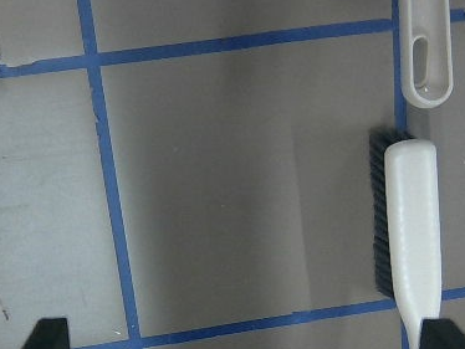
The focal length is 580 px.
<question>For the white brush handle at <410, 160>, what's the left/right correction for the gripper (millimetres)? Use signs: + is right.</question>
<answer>+136</answer>
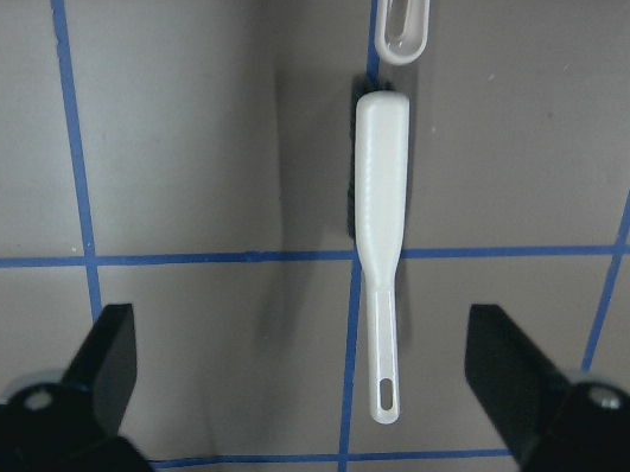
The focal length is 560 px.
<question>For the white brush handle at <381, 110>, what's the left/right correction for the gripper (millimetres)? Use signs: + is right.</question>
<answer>+69</answer>
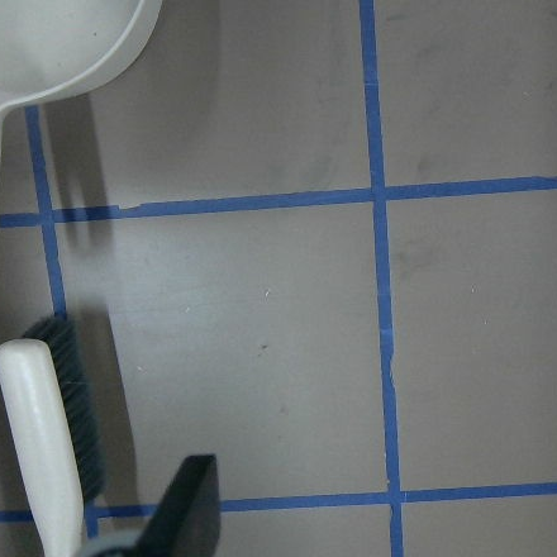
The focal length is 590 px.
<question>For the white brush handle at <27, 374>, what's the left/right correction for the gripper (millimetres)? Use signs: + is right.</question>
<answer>-233</answer>
